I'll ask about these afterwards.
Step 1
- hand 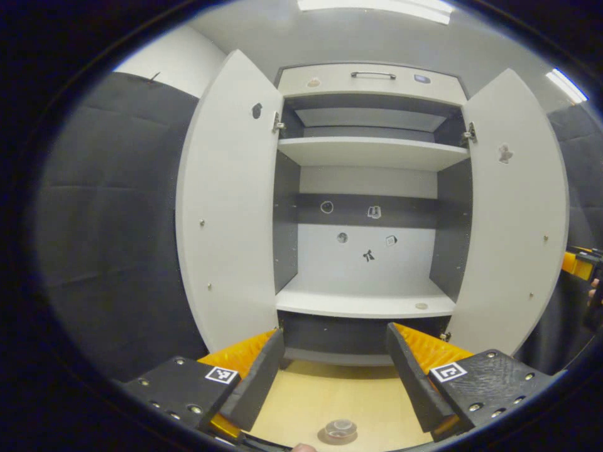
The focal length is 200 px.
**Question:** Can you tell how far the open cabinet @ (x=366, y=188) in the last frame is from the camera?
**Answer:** Its depth is about 25.9 inches.

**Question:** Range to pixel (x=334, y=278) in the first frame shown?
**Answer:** It's 26.8 inches away.

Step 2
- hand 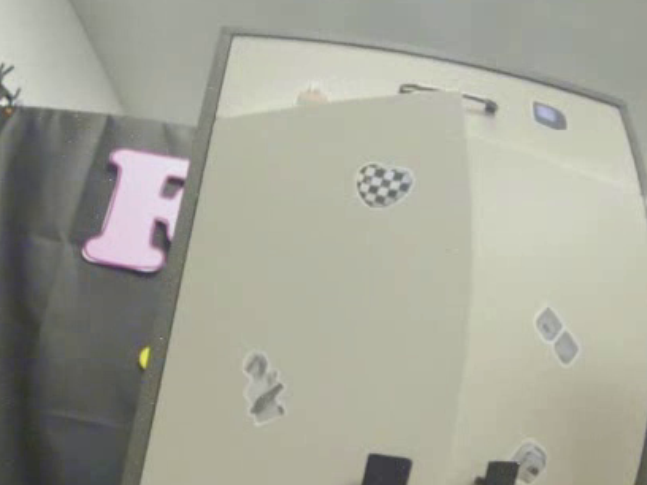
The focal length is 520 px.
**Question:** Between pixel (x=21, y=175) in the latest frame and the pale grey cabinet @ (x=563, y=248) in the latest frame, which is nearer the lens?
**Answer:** The pale grey cabinet @ (x=563, y=248) in the latest frame is the nearer one.

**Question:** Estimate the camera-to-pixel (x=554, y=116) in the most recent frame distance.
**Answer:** Roughly 22.2 inches from the viewpoint.

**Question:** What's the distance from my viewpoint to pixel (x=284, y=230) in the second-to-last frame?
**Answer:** Approximately 23.8 inches.

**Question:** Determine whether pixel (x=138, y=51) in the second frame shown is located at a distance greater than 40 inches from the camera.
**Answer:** yes

